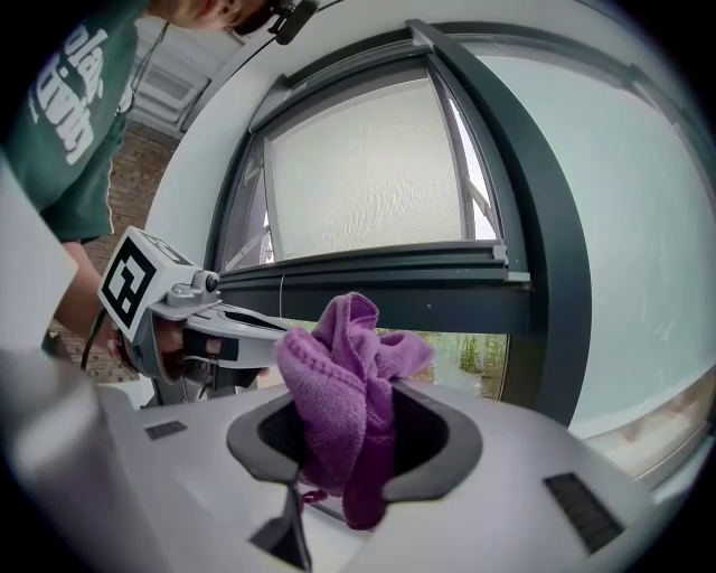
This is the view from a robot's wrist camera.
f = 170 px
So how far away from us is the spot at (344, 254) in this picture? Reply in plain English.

In camera coordinates, the spot at (344, 254) has a depth of 287 millimetres.

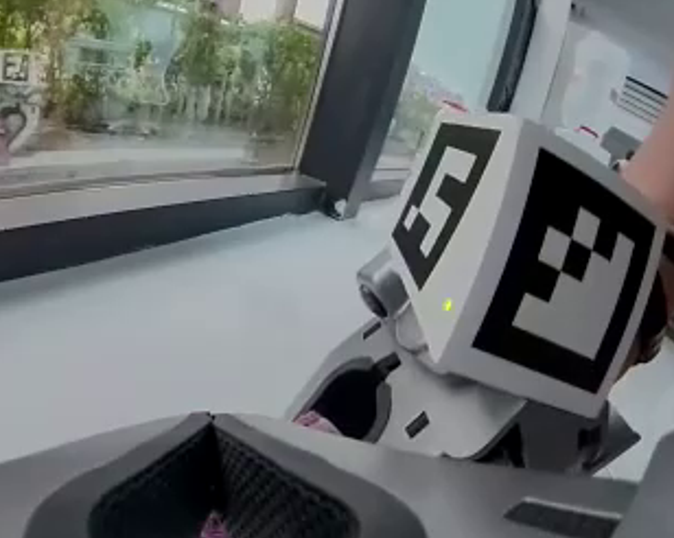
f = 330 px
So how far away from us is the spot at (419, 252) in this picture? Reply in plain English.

In camera coordinates, the spot at (419, 252) has a depth of 114 millimetres.

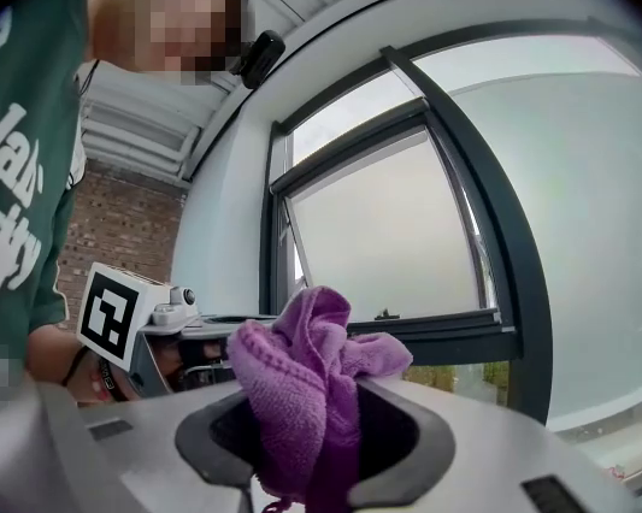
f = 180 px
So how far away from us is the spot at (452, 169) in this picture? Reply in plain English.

In camera coordinates, the spot at (452, 169) has a depth of 508 millimetres.

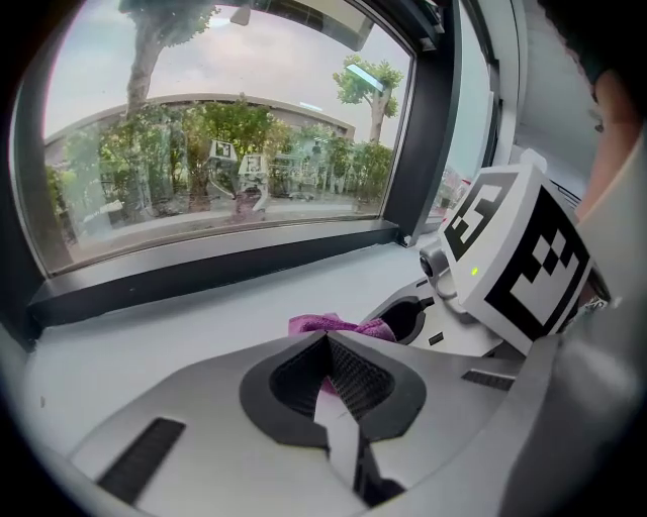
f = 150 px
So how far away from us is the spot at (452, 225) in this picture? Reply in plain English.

In camera coordinates, the spot at (452, 225) has a depth of 86 millimetres.

